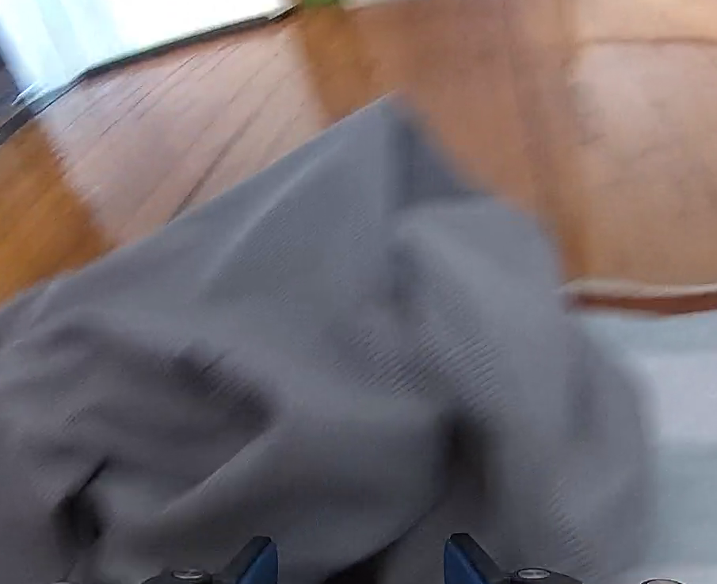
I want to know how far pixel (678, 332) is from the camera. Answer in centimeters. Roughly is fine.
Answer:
About 29 cm from the camera.
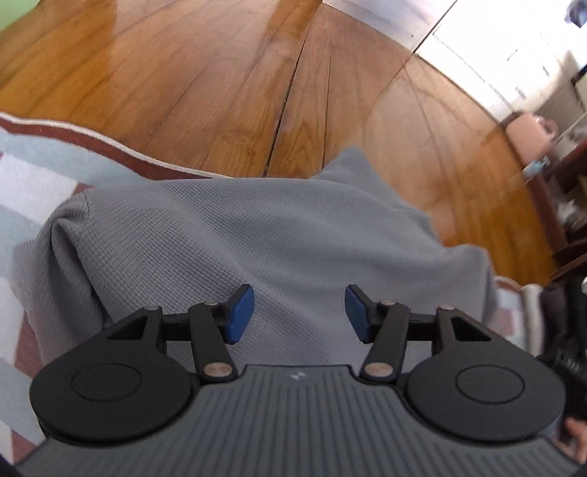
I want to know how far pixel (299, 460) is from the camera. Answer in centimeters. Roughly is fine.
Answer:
About 4 cm from the camera.
